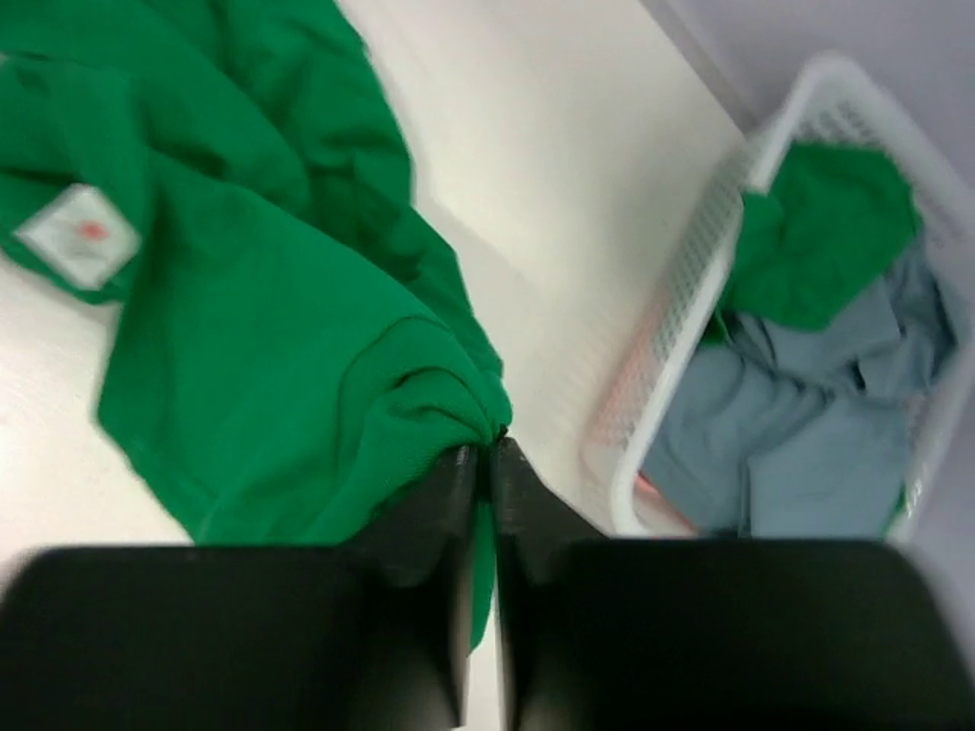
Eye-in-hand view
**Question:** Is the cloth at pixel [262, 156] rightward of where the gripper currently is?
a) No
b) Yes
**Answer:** a

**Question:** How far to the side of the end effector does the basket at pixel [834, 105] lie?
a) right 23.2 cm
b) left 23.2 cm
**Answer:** a

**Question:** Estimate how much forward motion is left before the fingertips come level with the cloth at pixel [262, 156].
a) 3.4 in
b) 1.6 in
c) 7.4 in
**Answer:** c

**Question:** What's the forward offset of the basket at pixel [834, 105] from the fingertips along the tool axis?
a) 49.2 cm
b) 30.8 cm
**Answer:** b

